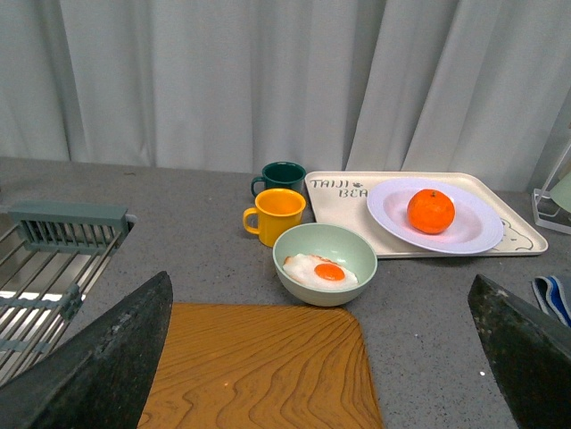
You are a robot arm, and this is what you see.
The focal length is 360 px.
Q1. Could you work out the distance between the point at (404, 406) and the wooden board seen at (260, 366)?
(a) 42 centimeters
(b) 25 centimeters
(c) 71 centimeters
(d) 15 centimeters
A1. d

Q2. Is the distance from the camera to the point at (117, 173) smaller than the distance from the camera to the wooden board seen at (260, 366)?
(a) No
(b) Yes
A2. a

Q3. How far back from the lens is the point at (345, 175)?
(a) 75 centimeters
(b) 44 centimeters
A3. a

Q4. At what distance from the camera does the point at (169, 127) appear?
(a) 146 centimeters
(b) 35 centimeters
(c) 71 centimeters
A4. c

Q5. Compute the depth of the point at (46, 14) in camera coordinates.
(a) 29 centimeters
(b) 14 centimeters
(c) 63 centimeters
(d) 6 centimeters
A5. c

